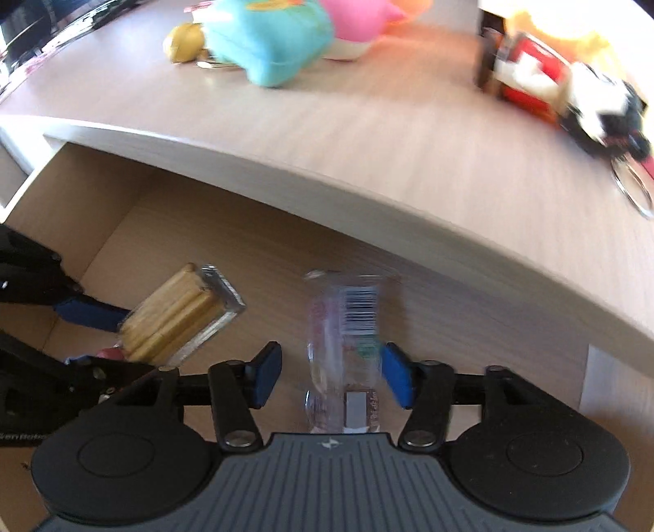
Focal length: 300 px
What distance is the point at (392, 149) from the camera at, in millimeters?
The camera is 100 millimeters from the point at (392, 149).
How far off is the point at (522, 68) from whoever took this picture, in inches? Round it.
It's about 4 inches away.
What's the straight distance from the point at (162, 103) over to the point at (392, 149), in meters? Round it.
~0.12 meters
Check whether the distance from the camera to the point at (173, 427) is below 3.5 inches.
Yes.
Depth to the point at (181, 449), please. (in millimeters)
The depth is 48 millimeters.
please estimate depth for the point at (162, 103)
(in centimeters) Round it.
About 12 centimeters.
